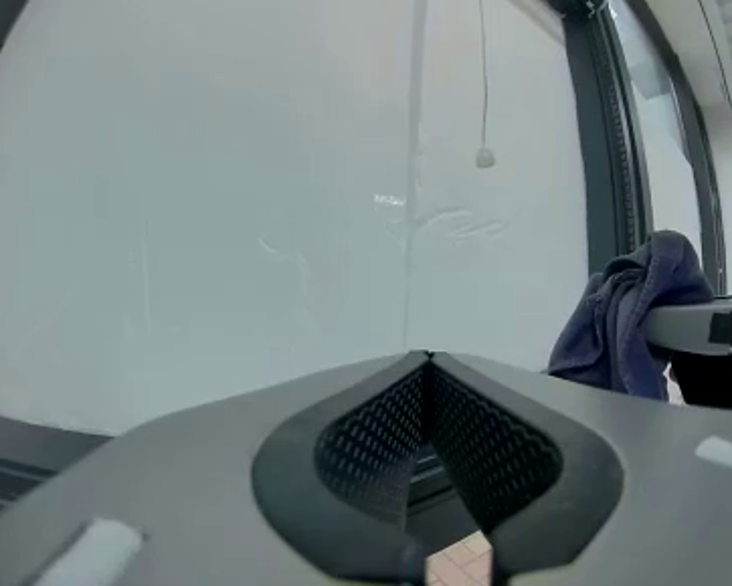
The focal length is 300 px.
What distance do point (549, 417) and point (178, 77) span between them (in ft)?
1.007

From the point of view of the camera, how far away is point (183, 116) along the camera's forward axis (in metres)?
0.201

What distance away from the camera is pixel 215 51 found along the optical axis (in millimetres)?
200

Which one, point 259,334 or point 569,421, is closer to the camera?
point 569,421

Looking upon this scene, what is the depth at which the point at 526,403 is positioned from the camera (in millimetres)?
76

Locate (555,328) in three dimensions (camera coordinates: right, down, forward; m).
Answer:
(0.282, 0.067, 0.421)

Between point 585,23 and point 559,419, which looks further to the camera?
point 585,23

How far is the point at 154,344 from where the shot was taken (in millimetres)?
216

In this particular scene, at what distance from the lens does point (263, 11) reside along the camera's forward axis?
0.207 m

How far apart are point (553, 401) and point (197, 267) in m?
0.234

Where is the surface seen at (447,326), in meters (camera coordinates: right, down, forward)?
(0.086, 0.038, 0.327)

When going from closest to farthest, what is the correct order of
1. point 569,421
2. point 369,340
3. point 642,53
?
1. point 569,421
2. point 369,340
3. point 642,53

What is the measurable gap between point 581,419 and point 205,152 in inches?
10.62

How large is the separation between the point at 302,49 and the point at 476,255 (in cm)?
28.9

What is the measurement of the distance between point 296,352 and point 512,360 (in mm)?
275

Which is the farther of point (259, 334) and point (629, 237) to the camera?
point (629, 237)

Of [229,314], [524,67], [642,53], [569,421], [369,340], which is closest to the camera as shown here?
[569,421]

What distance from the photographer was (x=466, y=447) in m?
0.094

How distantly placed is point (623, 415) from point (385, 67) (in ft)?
1.126

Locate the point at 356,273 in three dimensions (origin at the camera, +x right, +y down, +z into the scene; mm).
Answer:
(-8, -17, 278)

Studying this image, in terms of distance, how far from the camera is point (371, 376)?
0.329 feet

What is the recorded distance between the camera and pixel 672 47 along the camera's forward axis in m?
0.929

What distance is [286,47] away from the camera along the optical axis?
0.731ft
